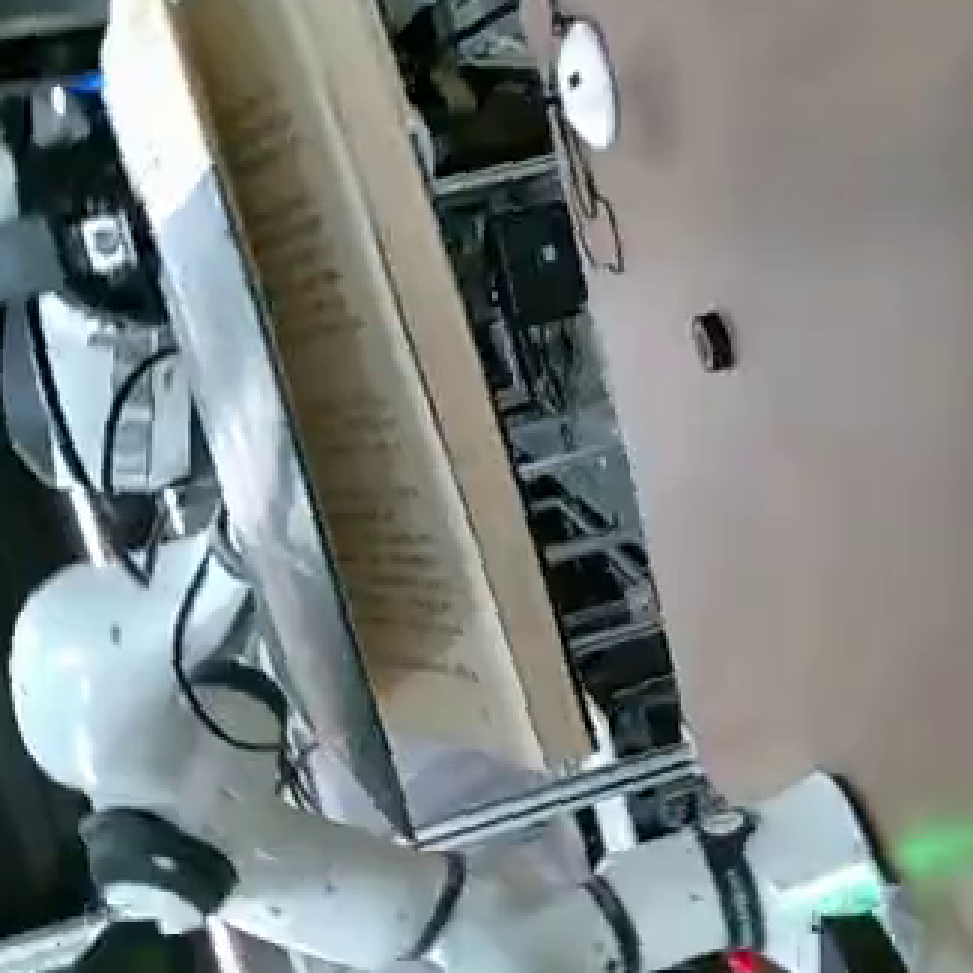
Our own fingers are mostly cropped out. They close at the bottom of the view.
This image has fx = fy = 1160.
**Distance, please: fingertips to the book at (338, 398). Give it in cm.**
17 cm

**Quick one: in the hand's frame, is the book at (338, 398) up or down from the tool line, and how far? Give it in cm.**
up by 7 cm

